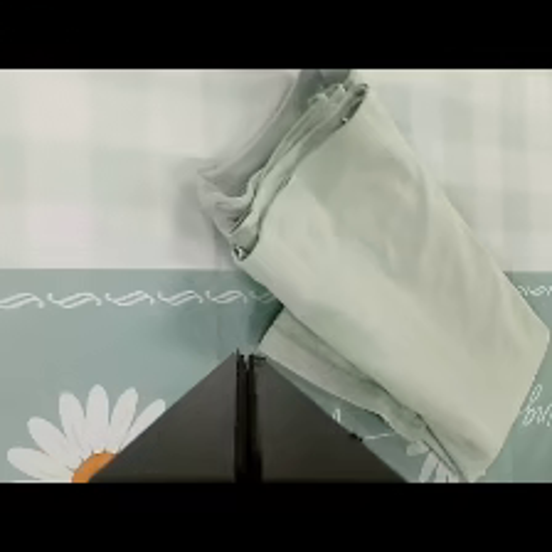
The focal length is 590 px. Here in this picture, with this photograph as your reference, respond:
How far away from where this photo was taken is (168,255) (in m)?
0.383

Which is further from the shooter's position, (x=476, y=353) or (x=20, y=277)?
(x=476, y=353)

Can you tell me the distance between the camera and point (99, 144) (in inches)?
14.17

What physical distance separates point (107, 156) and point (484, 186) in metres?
0.342

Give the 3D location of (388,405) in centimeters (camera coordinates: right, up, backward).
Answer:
(10.5, -9.6, -47.4)

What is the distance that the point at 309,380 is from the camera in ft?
1.432

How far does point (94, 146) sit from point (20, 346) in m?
0.126

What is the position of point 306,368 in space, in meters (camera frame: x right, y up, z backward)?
(0.036, -0.061, -0.436)

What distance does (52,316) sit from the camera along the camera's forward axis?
0.346m

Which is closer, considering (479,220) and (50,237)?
(50,237)

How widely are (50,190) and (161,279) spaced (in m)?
0.086

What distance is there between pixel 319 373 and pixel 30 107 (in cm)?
26.3

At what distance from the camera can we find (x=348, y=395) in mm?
455

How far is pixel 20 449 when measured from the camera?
1.095 feet

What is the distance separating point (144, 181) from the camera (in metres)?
0.374

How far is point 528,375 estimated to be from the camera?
51.2cm

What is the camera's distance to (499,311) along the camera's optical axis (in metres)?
0.488

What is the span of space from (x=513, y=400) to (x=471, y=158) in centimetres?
21.3

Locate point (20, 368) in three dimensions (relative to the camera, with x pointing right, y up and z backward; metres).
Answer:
(-0.134, -0.047, -0.336)

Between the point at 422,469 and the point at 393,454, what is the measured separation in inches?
1.42

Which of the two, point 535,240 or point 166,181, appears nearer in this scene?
point 166,181
